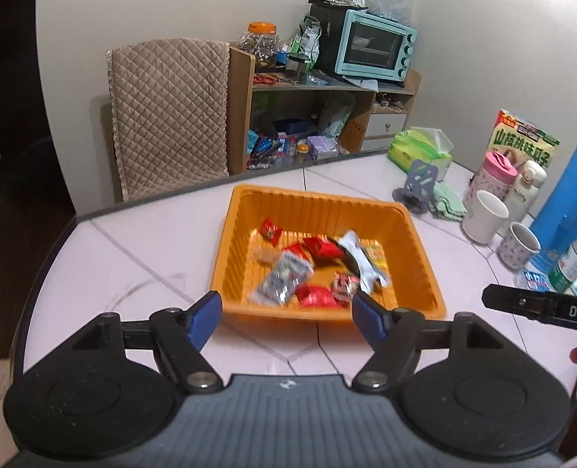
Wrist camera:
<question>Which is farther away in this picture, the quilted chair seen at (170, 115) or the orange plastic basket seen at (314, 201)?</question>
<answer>The quilted chair.</answer>
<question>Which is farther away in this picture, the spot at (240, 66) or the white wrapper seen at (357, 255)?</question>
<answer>The spot at (240, 66).</answer>
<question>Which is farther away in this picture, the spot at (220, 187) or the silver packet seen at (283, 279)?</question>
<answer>The spot at (220, 187).</answer>
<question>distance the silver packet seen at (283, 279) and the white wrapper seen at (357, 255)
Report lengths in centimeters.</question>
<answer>~12cm.</answer>
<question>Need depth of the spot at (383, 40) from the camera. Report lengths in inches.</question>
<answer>~42in.</answer>
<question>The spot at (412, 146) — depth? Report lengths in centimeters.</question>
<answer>~65cm.</answer>
